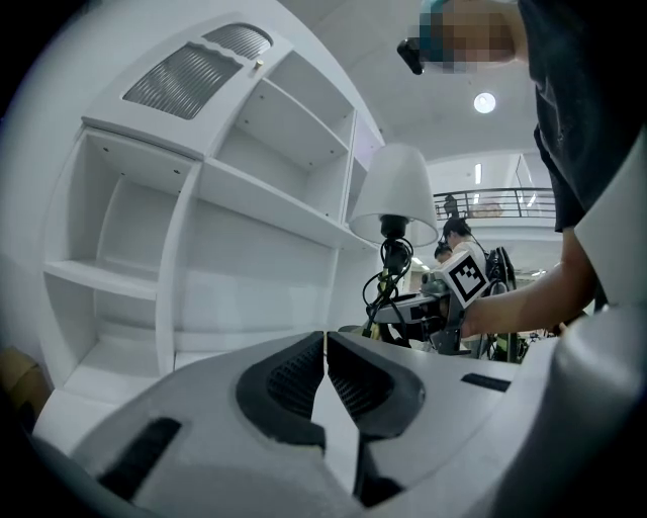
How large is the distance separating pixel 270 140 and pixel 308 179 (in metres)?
0.236

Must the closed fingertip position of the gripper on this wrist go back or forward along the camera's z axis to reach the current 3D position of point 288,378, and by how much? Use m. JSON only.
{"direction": "back", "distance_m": 0.048}

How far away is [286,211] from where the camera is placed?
16.38 inches

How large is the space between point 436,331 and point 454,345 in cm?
4.2

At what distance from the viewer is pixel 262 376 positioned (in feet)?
0.161

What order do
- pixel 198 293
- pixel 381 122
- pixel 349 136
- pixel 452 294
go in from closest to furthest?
pixel 452 294 → pixel 198 293 → pixel 349 136 → pixel 381 122

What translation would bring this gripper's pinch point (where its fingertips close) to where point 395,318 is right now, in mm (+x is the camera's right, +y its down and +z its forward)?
(101, 39, 104)

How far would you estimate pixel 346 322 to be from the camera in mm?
740

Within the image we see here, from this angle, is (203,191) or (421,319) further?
(203,191)

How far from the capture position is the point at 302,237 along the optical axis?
0.685 meters

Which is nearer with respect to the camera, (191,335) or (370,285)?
(191,335)

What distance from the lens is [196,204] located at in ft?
1.206

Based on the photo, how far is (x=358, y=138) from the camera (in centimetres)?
71.8

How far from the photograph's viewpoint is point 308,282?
719 millimetres

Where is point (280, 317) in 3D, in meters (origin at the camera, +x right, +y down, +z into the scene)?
(-0.186, 0.250, 0.609)

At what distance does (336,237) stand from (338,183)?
0.668 feet

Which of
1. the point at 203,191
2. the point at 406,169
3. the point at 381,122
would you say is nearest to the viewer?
the point at 406,169

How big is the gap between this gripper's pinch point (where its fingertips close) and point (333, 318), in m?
0.744

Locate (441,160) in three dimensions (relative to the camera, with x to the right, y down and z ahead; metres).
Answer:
(3.629, -3.048, 3.580)

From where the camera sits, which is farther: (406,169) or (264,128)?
(264,128)

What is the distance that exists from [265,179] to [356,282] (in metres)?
0.614

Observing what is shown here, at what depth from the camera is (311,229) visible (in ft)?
1.794

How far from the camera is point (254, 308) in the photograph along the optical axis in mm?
530

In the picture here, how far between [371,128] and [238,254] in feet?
2.965

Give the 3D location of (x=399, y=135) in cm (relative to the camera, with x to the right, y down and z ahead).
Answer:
(248.0, -406.4, 392.6)

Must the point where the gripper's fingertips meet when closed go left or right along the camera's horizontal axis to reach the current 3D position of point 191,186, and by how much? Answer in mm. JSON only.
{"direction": "left", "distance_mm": 246}

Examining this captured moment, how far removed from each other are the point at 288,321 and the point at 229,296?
278mm
